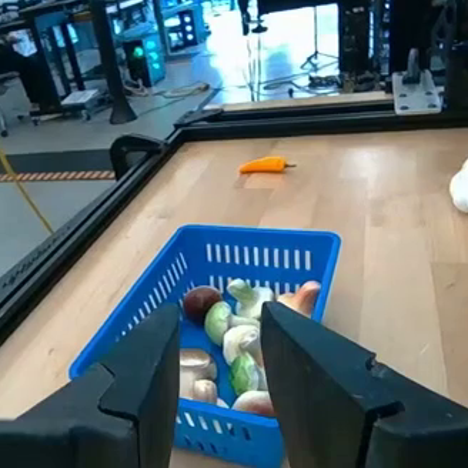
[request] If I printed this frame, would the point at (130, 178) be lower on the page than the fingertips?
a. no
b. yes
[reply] a. no
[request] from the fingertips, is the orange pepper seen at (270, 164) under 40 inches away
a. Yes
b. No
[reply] a. Yes
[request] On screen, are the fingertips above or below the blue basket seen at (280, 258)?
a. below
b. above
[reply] a. below
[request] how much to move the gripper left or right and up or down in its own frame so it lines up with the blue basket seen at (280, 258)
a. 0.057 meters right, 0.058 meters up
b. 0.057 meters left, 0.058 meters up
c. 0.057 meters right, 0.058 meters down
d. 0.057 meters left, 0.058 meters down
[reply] c. 0.057 meters right, 0.058 meters down
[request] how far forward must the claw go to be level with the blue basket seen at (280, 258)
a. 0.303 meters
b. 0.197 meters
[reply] b. 0.197 meters
